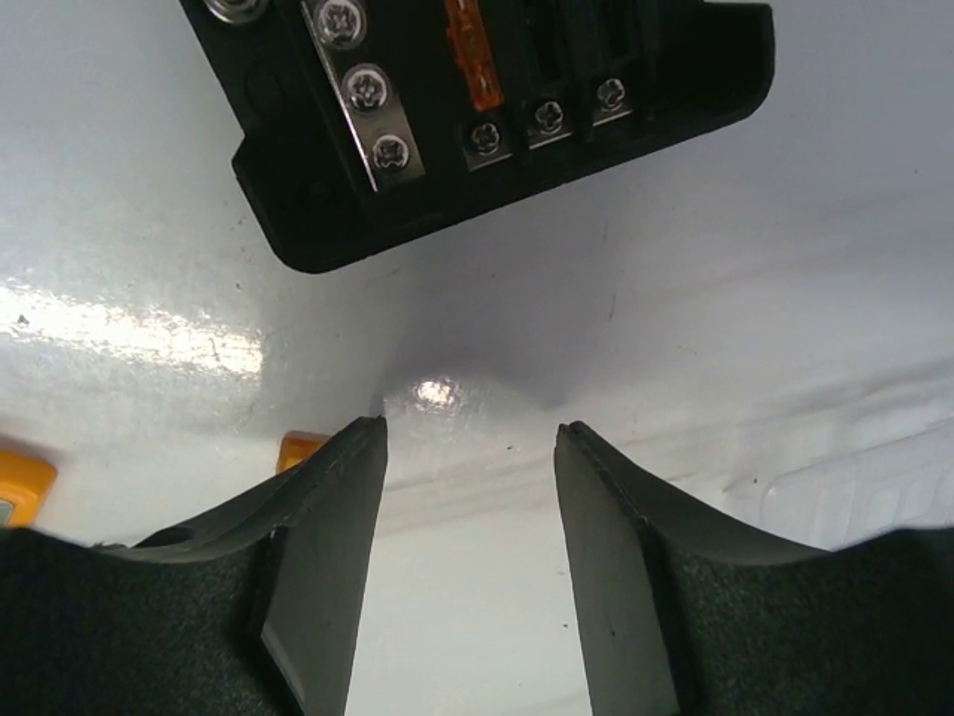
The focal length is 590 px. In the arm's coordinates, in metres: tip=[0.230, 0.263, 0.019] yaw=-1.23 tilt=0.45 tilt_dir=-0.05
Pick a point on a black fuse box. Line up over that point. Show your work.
Black fuse box: at (398, 118)
Where the gripper would land: (455, 418)
Gap right in the picture ≈ -0.012 m
Gap up in the picture ≈ 0.075 m
Picture right, in the arm's axes = (cos(yaw), sin(yaw)) = (cos(-1.23), sin(-1.23)) = (0.334, -0.942)
Picture up, in the arm's axes = (-sin(yaw), cos(yaw)) = (0.942, 0.334)
Move = gap right × picture right + gap up × picture up = -0.012 × (0.334, -0.942) + 0.075 × (0.942, 0.334) = (0.067, 0.036) m
New position = tip + move = (0.230, 0.263) + (0.067, 0.036) = (0.297, 0.299) m
Length of the move = √(0.067² + 0.036²) = 0.076 m
Already lined up (within 0.02 m)? 0.076 ≥ 0.02, so no
